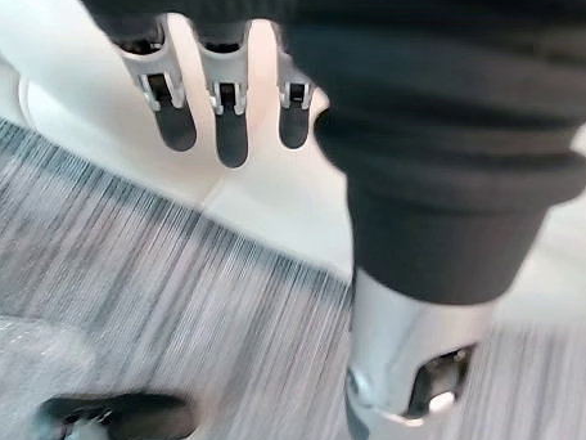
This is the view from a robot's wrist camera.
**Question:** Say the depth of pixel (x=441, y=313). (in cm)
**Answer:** 6.3 cm

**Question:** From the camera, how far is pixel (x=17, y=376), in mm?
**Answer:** 485 mm

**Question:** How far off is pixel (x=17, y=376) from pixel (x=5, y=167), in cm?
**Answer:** 26.9 cm

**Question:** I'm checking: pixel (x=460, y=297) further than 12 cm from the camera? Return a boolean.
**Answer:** False

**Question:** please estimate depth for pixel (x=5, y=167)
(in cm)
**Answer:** 51.8 cm

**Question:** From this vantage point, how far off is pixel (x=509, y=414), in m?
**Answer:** 0.721 m

